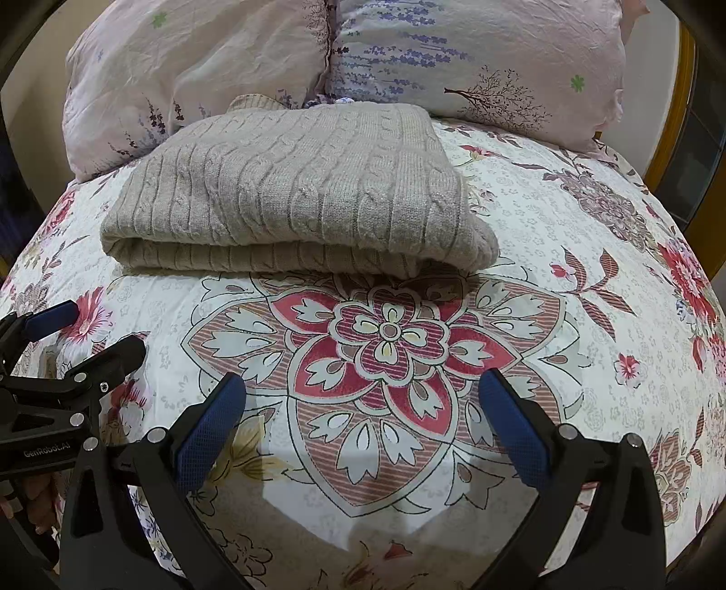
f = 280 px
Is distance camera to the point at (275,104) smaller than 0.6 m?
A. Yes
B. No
A.
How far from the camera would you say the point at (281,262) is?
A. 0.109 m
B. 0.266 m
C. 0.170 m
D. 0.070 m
A.
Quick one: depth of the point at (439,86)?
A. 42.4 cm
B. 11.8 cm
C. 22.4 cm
C.
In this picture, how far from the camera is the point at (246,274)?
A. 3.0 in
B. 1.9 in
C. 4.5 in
C.
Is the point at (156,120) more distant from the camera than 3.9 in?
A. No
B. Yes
B.
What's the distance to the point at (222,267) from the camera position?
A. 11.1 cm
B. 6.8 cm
A.
